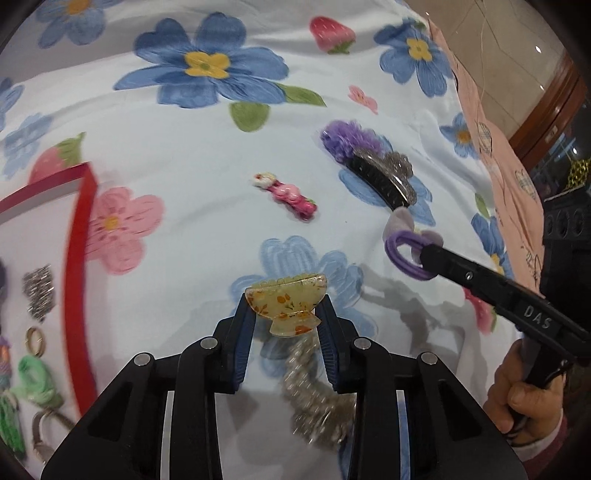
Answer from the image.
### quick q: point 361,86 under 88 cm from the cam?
Yep

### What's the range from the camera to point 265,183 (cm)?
19.3 cm

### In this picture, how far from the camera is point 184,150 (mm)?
190 mm

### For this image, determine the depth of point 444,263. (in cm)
12.5 cm

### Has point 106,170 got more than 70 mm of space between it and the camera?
Yep

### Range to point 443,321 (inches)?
7.0 in

